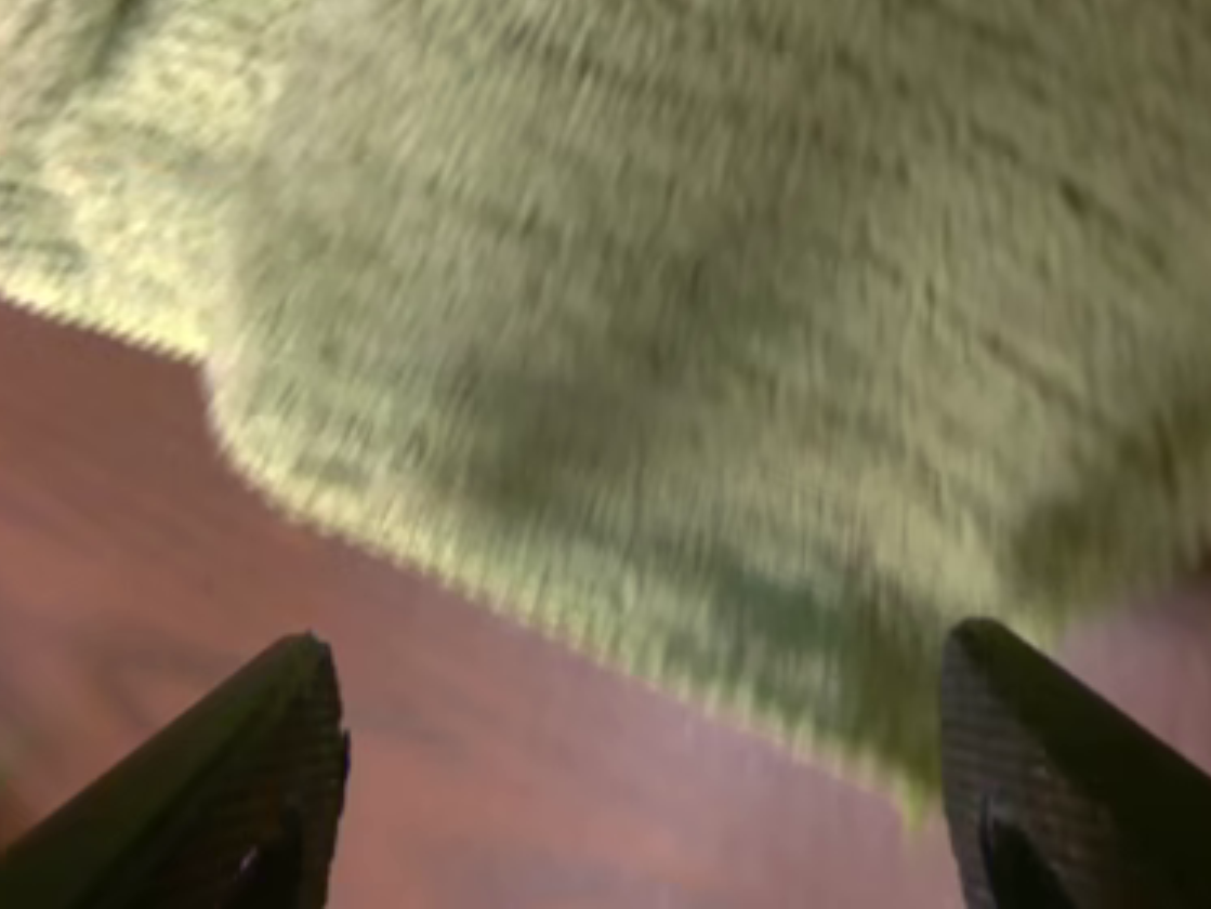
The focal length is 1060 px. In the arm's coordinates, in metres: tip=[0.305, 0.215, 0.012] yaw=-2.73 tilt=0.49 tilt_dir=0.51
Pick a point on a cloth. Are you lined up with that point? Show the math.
Cloth: at (793, 160)
Where the gripper would land: (720, 559)
Error right in the image ≈ 0.004 m
Error up in the image ≈ 0.045 m
Image right, in the arm's axes = (cos(yaw), sin(yaw)) = (cos(-2.73), sin(-2.73)) = (-0.916, -0.400)
Image up, in the arm's axes = (-sin(yaw), cos(yaw)) = (0.400, -0.916)
Move = error right × image right + error up × image up = 0.004 × (-0.916, -0.400) + 0.045 × (0.400, -0.916) = (0.014, -0.043) m
New position = tip + move = (0.305, 0.215) + (0.014, -0.043) = (0.319, 0.172) m
Length of the move = √(0.014² + (-0.043)²) = 0.045 m
Lined up (within 0.02 m)? 0.045 ≥ 0.02, so no
